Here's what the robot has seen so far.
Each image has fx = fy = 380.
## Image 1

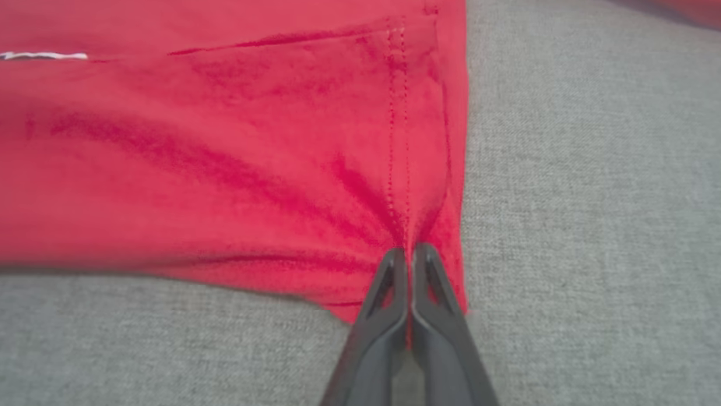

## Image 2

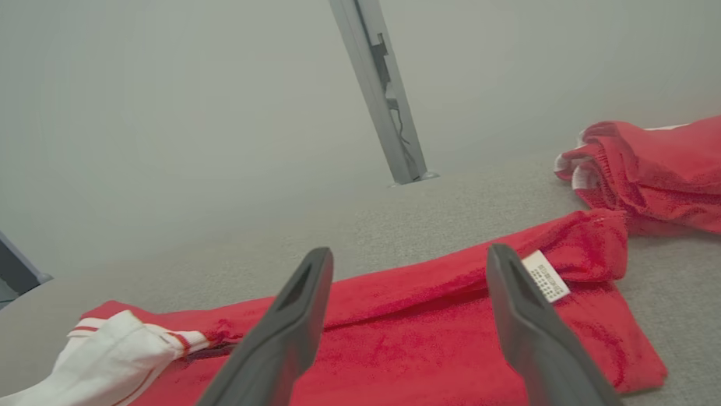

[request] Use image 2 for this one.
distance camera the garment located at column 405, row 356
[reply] The z-distance from the camera to the garment located at column 405, row 356 is 0.222 m.
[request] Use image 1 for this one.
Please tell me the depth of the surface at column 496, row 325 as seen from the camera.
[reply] The image puts the surface at column 496, row 325 at a depth of 0.098 m.
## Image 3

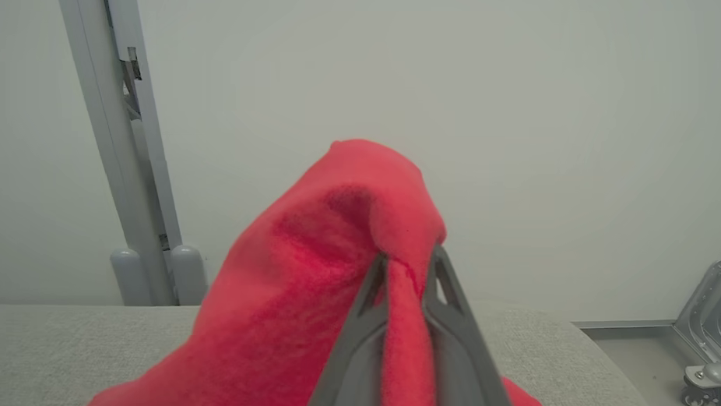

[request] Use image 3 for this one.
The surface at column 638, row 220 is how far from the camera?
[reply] From the look of it, the surface at column 638, row 220 is 0.553 m from the camera.
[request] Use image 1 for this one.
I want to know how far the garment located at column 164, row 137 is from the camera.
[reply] The z-distance from the camera to the garment located at column 164, row 137 is 0.126 m.
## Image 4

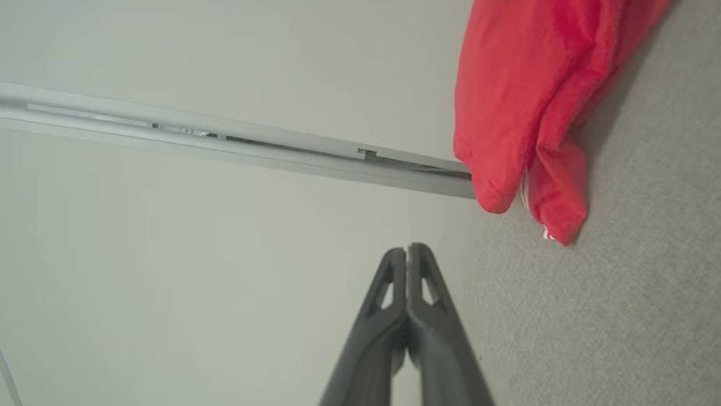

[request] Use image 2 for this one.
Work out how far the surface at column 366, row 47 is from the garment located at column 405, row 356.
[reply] Taking depth into account, the surface at column 366, row 47 and the garment located at column 405, row 356 are 0.530 m apart.
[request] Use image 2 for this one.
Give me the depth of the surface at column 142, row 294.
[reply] The surface at column 142, row 294 is at a depth of 0.451 m.
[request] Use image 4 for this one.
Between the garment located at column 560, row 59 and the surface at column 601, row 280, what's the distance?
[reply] Straight-line distance, the garment located at column 560, row 59 to the surface at column 601, row 280: 0.124 m.
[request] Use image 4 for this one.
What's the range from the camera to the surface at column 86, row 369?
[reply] The depth at the surface at column 86, row 369 is 0.925 m.
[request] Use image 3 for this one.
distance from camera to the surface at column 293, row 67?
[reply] The surface at column 293, row 67 sits 0.435 m from the camera.
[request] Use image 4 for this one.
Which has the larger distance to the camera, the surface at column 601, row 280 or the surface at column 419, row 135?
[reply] Depth comparison of the surface at column 601, row 280 and the surface at column 419, row 135: the farther is the surface at column 419, row 135.
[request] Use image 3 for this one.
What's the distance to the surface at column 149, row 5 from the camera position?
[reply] The surface at column 149, row 5 sits 0.402 m from the camera.
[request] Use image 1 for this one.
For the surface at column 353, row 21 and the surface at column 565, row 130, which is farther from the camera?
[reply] From the camera's viewpoint, the farther of the surface at column 353, row 21 and the surface at column 565, row 130 is the surface at column 353, row 21.
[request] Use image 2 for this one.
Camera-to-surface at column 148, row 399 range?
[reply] The surface at column 148, row 399 is at a depth of 0.264 m.
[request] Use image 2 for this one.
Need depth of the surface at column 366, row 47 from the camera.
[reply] The surface at column 366, row 47 sits 0.625 m from the camera.
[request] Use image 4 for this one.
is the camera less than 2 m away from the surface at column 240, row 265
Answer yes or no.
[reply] yes
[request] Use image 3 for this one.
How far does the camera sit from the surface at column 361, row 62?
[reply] Looking through the camera, the surface at column 361, row 62 is about 0.433 m away.
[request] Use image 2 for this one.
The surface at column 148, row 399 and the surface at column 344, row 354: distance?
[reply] The actual distance between the surface at column 148, row 399 and the surface at column 344, row 354 is close to 0.135 m.
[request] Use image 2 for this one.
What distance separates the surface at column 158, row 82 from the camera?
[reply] The distance between the lens and the surface at column 158, row 82 is 0.706 m.
